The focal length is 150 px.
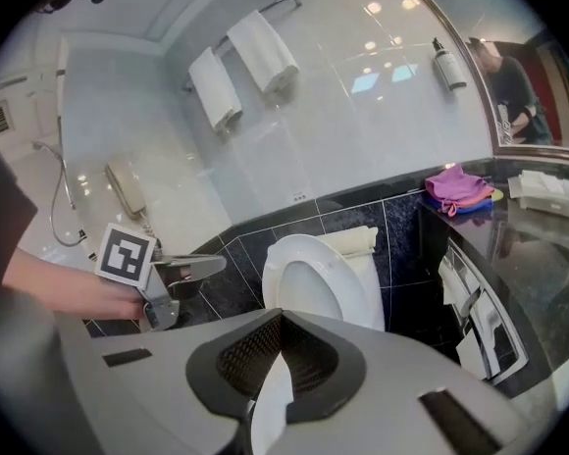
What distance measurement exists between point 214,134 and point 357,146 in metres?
0.592

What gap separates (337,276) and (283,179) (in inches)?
15.50

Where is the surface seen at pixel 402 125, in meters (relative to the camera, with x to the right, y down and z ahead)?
(0.358, -0.315, 0.333)

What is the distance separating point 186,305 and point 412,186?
2.991 feet

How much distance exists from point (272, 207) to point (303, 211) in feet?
0.454

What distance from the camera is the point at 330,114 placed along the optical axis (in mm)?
404

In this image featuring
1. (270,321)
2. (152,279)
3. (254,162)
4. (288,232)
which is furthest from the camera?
(288,232)

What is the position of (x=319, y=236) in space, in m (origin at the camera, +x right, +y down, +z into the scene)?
(0.138, 0.037, 0.578)

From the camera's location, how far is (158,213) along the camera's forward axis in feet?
1.499

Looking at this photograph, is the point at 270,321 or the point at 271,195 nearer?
the point at 270,321

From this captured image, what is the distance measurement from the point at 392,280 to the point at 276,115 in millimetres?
813

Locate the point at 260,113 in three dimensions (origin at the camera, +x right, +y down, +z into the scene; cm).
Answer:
(-8.7, -42.6, 47.5)

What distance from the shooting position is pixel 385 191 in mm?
437

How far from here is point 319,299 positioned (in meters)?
0.441

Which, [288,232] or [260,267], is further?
[260,267]

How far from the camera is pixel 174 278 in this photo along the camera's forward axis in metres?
0.177

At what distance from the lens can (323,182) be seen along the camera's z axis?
0.509 meters

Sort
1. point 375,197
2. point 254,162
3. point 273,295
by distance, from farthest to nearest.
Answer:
point 254,162
point 273,295
point 375,197

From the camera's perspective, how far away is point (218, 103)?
1.360 feet

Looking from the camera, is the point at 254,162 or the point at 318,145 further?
the point at 254,162

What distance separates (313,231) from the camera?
60.3 centimetres

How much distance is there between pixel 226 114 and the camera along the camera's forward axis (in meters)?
0.422

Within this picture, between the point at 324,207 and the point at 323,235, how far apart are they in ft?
0.366
